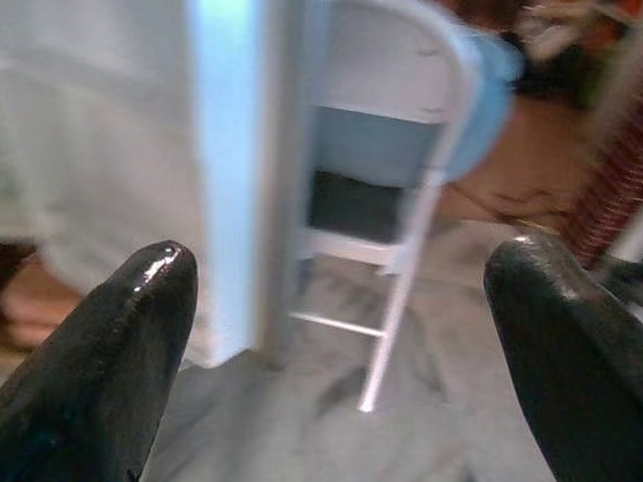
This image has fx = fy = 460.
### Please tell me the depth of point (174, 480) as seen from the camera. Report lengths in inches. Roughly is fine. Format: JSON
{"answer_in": 30}

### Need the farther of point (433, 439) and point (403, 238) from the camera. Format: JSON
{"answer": "point (433, 439)"}

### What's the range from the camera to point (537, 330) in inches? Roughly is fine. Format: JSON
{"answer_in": 3}

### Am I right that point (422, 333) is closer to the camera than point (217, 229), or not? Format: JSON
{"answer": false}

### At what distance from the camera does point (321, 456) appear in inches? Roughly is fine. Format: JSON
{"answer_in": 33}

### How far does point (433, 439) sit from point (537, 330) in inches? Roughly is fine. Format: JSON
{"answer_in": 35}

